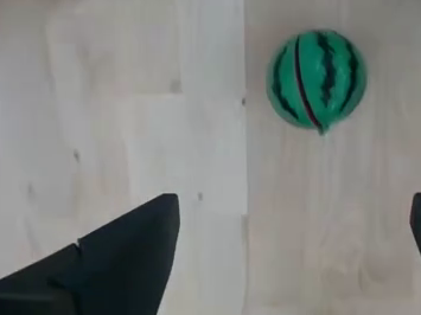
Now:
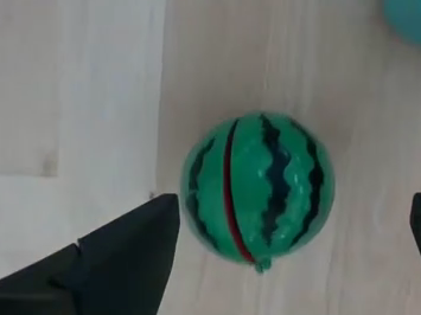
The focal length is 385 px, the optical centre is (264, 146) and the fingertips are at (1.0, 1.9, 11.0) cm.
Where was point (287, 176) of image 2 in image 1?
[334, 64]
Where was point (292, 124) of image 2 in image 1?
[335, 34]
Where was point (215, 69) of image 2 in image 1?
[280, 4]
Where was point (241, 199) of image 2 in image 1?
[307, 80]
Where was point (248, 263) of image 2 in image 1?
[313, 127]
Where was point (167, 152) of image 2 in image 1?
[252, 67]
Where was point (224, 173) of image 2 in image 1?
[295, 66]
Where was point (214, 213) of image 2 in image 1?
[291, 92]
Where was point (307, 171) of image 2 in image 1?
[347, 60]
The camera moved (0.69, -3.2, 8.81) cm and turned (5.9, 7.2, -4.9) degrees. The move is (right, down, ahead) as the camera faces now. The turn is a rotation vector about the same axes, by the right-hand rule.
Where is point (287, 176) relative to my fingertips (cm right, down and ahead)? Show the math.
In image 1: (334, 64)
Lens distortion: small
Corrected for the turn = (334, 64) rotated by (-5.9, -7.2, 4.9) degrees = (289, 110)
Disparity in y = 110 - 176 = -66 px
Pixels from centre = 110 - 146 = -36 px
Depth = (focal length * move down - pixels from centre * move ahead) / disparity = (385 * (-3.2) - (-36) * 8.81) / (-66) = (-1232 - (-317.16)) / (-66) = -914.84 / (-66) = 13.9 cm
Right of the camera = (x - centre x) * depth / focal length = (287 - 264) * 13.9 / 385 = 0.8 cm
Down from the camera = (y - centre y) * depth / focal length = (176 - 146) * 13.9 / 385 = 1.1 cm
Offset = (right, down, depth) - fingertips = (0.8, 1.1, 13.9) - (1.0, 1.9, 11.0) = (-0.2, -0.8, 2.9) cm
Would closing now pinch that exact spot? no
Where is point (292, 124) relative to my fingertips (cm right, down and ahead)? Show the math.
In image 1: (335, 34)
Lens distortion: small
Corrected for the turn = (335, 34) rotated by (-5.9, -7.2, 4.9) degrees = (292, 81)
Disparity in y = 81 - 124 = -43 px
Pixels from centre = 81 - 146 = -65 px
Depth = (focal length * move down - pixels from centre * move ahead) / disparity = (385 * (-3.2) - (-65) * 8.81) / (-43) = (-1232 - (-572.65)) / (-43) = -659.35 / (-43) = 15.3 cm
Right of the camera = (x - centre x) * depth / focal length = (292 - 264) * 15.3 / 385 = 1.1 cm
Down from the camera = (y - centre y) * depth / focal length = (124 - 146) * 15.3 / 385 = -0.9 cm
Offset = (right, down, depth) - fingertips = (1.1, -0.9, 15.3) - (1.0, 1.9, 11.0) = (0.1, -2.8, 4.3) cm
Would closing now pinch that exact spot? no
